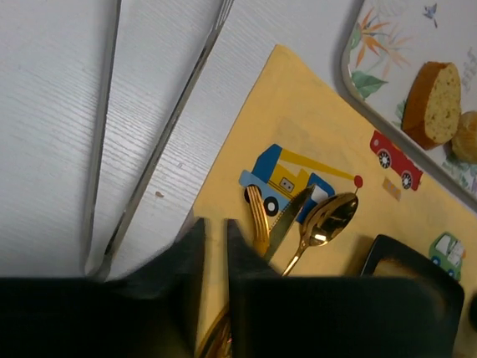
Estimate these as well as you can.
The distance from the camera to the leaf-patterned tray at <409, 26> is 39.2cm.
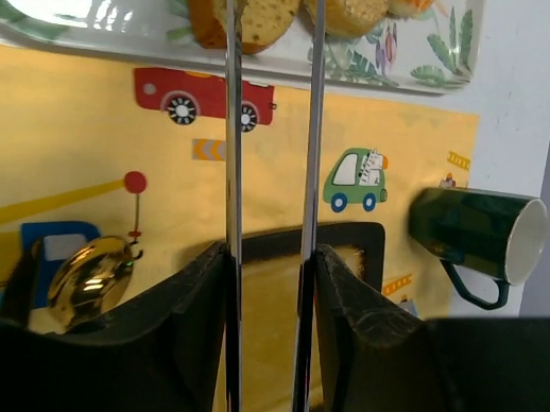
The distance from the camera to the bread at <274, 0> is 25.7cm.
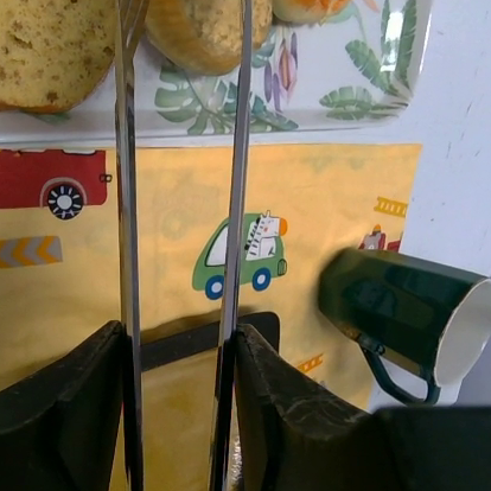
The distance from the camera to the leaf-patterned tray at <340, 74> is 31.8cm.
